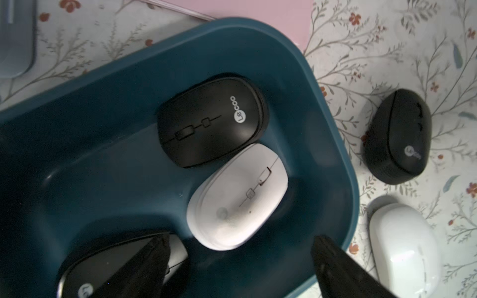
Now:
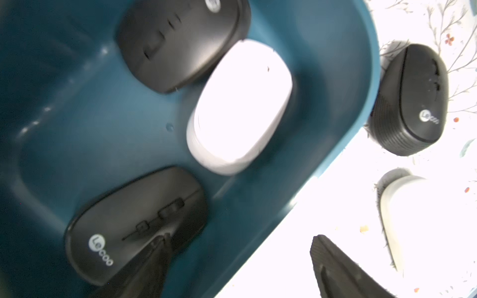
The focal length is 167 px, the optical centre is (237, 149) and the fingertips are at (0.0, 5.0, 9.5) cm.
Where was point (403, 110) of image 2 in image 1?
[390, 145]
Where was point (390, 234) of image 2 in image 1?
[378, 256]
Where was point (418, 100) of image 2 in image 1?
[404, 138]
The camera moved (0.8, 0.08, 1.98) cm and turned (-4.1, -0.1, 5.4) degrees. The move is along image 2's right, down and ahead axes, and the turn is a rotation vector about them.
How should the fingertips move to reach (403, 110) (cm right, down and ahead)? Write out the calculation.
Same point in image 1: (390, 145)
Lens distortion: small
Without the rotation = (390, 145) rotated by (4.1, 0.1, -5.4) degrees = (390, 118)
Shift in x = 390 - 403 = -13 px
Pixels from centre = 390 - 237 = 153 px
Depth = (focal length * move right - pixels from centre * move ahead) / shift = (167 * 0.8 - 153 * 1.98) / (-13) = (133.6 - 302.94) / (-13) = -169.34 / (-13) = 13.0 cm
Right of the camera: about 12.9 cm
Down from the camera: about -2.8 cm
Offset = (right, down, depth) - fingertips = (12.9, -2.8, 13.0) - (0.0, 5.0, 9.5) = (12.9, -7.8, 3.5) cm
Would closing now pinch that exact spot? no
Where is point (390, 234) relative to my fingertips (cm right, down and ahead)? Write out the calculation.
Same point in image 1: (378, 256)
Lens distortion: small
Without the rotation = (378, 256) rotated by (4.1, 0.1, -5.4) degrees = (382, 227)
Shift in x = 382 - 390 = -8 px, too small to triangulate
Depth: about 16.4 cm
Right of the camera: about 15.0 cm
Down from the camera: about 7.9 cm
Offset = (right, down, depth) - fingertips = (15.0, 7.9, 16.4) - (0.0, 5.0, 9.5) = (15.0, 2.9, 6.9) cm
Would closing now pinch that exact spot? no
